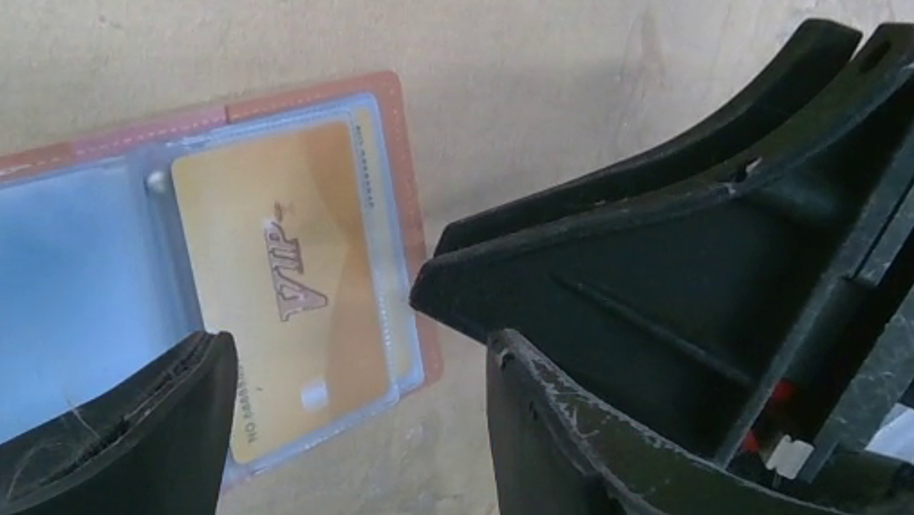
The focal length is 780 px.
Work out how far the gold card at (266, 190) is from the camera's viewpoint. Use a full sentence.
The range from the camera to the gold card at (266, 190) is 8.2 inches.
